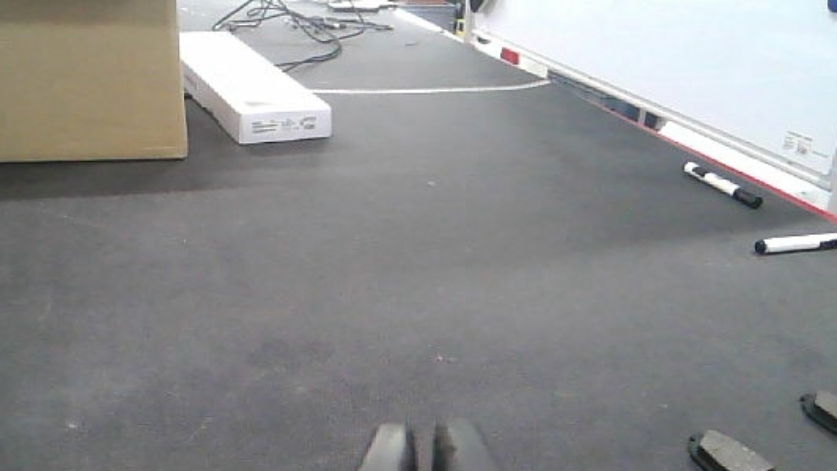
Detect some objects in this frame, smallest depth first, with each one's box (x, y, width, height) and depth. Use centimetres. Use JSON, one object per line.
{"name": "black and white marker", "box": [683, 162, 80, 48], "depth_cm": 106.4}
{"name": "long white box", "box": [181, 32, 151, 113], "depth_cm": 116.0}

